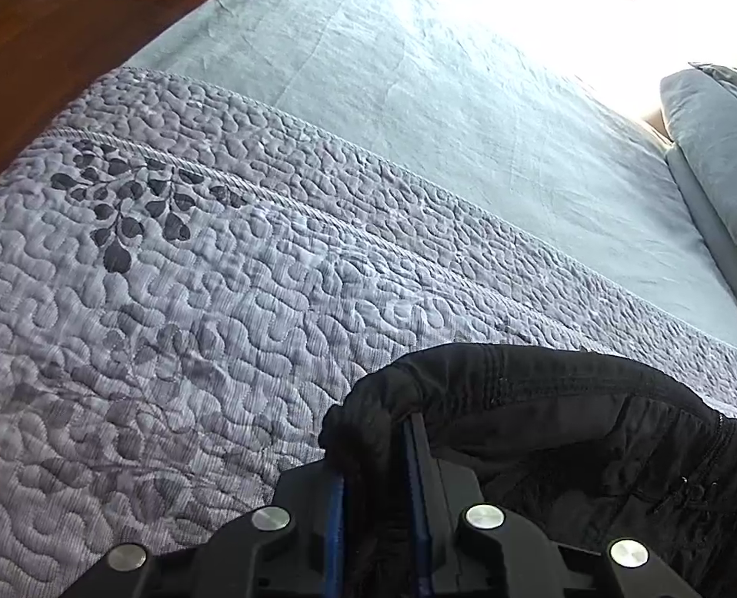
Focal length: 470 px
Please tell me the depth of the blue-grey sheet @ <412, 89> as seen from the camera. Report lengths in inches. Use a full sentence. Answer: In this image, the depth of the blue-grey sheet @ <412, 89> is roughly 28.6 in.
Hey, which is nearer the camera, the surface at <532, 233> or the quilted lilac cover @ <105, 320>? Use a full sentence. Answer: Between the surface at <532, 233> and the quilted lilac cover @ <105, 320>, the lens is nearest to the quilted lilac cover @ <105, 320>.
Need depth of the surface at <357, 48> from the camera. Report lengths in inches. Tell me briefly. Answer: The surface at <357, 48> is at a depth of 28.6 in.
Please tell me the depth of the surface at <92, 458> as seen from the camera. Report lengths in inches. Use a full sentence. Answer: The surface at <92, 458> appears at a camera distance of 9.6 in.
Which is nearer in depth, the surface at <478, 319> or the surface at <226, 449>? Use a full sentence. Answer: Weighing the surface at <478, 319> against the surface at <226, 449> for camera distance, the nearer is the surface at <226, 449>.
Pick the farther one: the surface at <42, 386> or the surface at <419, 43>. Use a full sentence. Answer: Out of the surface at <42, 386> and the surface at <419, 43>, the one further from the camera is the surface at <419, 43>.
What distance separates the quilted lilac cover @ <105, 320> from the blue-grey sheet @ <412, 89> in inches? Use a full sentence. Answer: From the quilted lilac cover @ <105, 320> to the blue-grey sheet @ <412, 89> it is 24.3 in.
